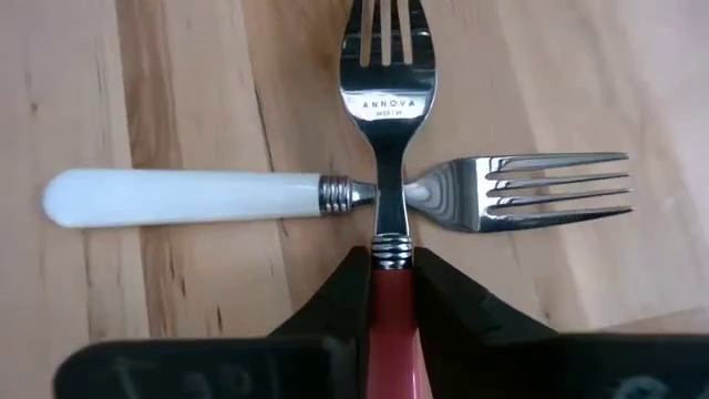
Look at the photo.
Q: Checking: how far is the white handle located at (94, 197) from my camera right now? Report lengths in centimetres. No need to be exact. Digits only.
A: 10
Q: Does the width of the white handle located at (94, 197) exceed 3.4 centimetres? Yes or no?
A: No
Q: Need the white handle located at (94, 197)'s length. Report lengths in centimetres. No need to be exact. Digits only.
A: 8
